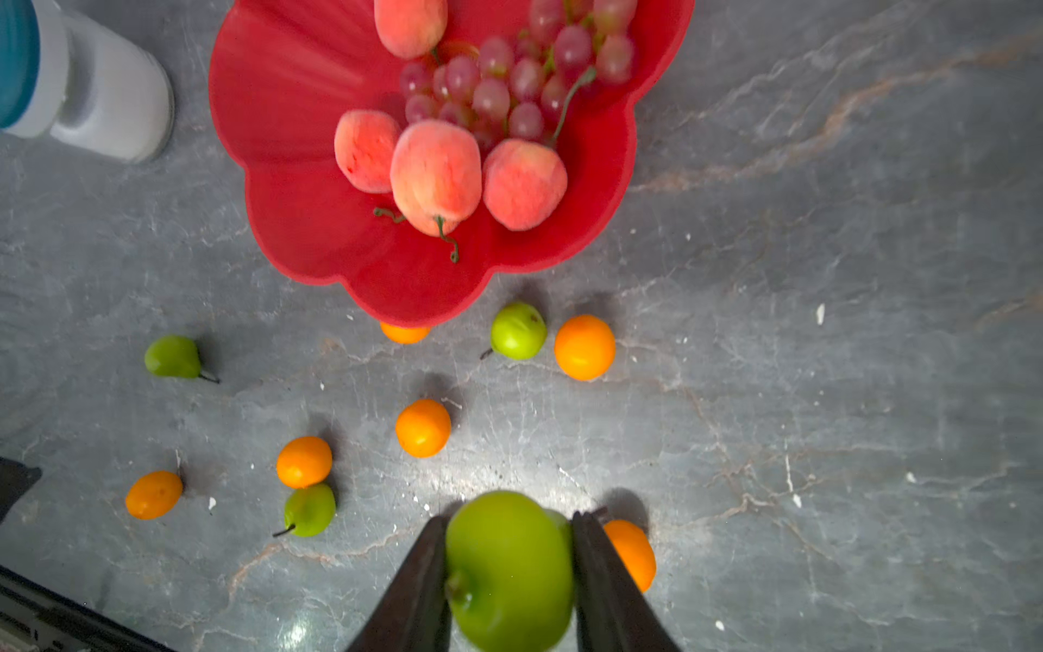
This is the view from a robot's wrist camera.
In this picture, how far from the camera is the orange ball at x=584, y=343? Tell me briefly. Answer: About 0.184 meters.
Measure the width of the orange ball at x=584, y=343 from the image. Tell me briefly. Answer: Close to 0.031 meters.
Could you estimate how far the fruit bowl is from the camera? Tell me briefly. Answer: Approximately 0.227 meters.
